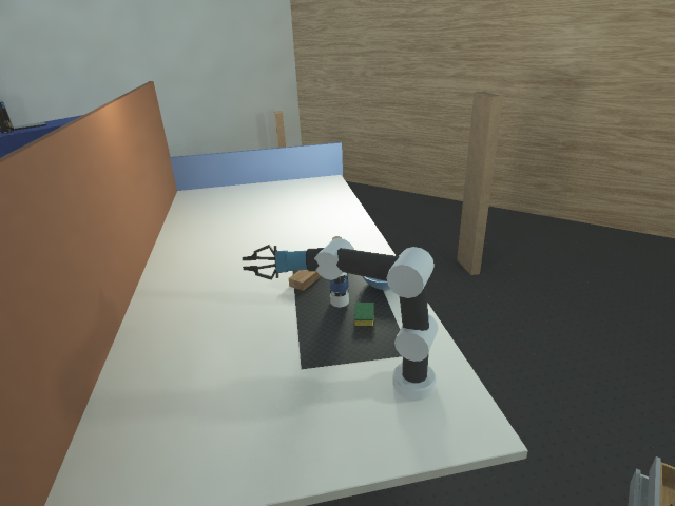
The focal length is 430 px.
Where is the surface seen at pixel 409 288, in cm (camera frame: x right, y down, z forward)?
(15.1, 7.4, 89.2)

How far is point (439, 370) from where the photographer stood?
1.105 m

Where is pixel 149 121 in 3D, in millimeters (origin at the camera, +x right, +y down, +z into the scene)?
(-887, -619, 2016)

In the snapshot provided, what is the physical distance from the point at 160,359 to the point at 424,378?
2.348 ft

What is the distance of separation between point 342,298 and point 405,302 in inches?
17.75

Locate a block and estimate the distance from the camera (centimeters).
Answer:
(303, 279), 146.6 centimeters

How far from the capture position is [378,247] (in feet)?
5.692

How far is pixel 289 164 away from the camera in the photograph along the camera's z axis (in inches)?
99.26

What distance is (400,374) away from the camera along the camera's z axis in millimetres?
1048

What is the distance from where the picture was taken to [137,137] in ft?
5.864

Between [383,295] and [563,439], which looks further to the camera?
[563,439]

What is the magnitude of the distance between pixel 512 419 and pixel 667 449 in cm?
61.4

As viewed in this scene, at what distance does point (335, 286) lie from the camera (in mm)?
1336

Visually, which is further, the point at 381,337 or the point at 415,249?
the point at 381,337

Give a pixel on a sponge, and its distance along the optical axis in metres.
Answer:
(364, 313), 1.291 metres

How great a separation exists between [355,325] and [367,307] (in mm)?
73

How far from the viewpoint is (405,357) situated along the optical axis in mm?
981

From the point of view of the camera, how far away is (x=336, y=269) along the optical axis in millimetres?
1071

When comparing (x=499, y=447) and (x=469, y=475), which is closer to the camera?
(x=499, y=447)
